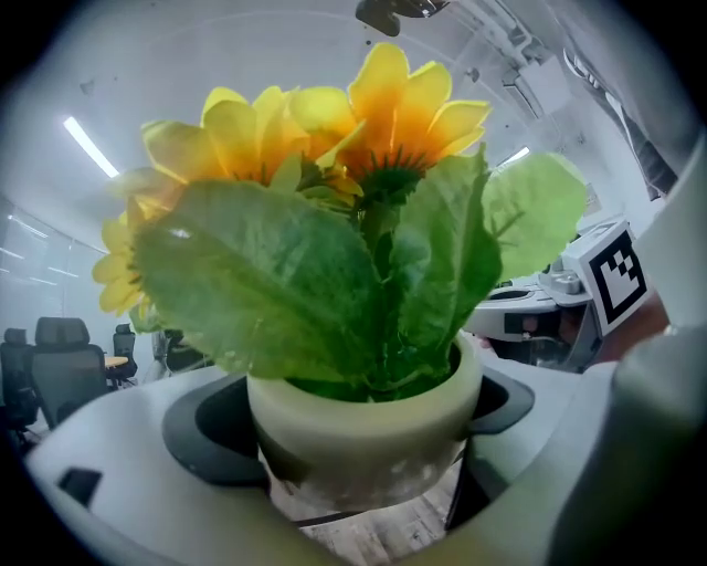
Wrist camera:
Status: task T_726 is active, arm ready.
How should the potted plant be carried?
Grip it gently around the pot and keep it upright, without squeezing the leaves or petals.
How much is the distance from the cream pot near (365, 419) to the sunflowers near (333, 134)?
About 4.4 in apart.
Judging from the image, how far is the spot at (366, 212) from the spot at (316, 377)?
That's roughly 2.9 in.
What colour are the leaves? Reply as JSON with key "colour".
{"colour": "green"}
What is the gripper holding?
It appears to be holding a pot of artificial-looking flowers between its jaws.
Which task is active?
T_726
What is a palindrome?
A palindrome is a word or phrase that reads the same forwards and backwards, such as "level".
